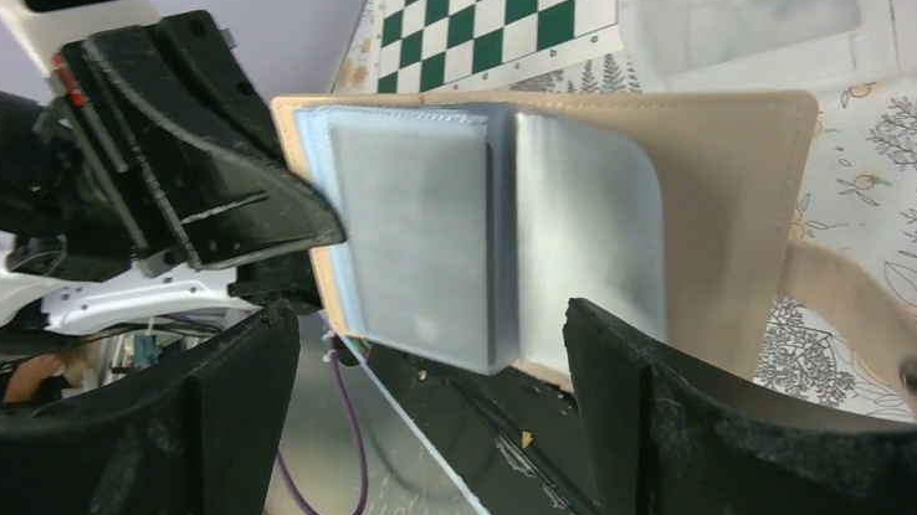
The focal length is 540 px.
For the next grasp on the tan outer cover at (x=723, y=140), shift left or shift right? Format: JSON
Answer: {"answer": "right"}
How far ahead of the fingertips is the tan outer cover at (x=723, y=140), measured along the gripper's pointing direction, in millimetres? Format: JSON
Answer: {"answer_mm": 27}
